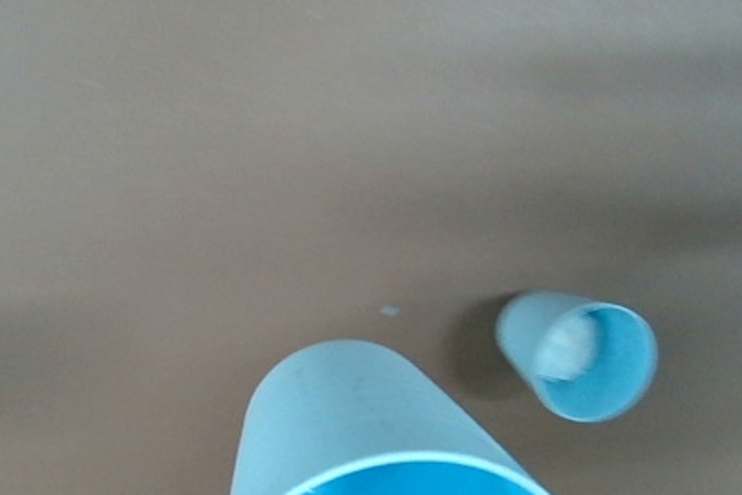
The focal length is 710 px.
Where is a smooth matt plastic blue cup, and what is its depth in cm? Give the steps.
Pixel: (583, 353)
Opposite edges: (497, 341), (652, 374)
Size in pixels = √((652 − 497)² + (374 − 341)²) = 158 px
True size ≈ 9.9 cm
Depth = focal length × true size ÷ size in pixels = 710 × 9.9 ÷ 158 = 44.5 cm
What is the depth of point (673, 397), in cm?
53.4
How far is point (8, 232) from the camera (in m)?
0.46
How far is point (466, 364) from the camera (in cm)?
51.1
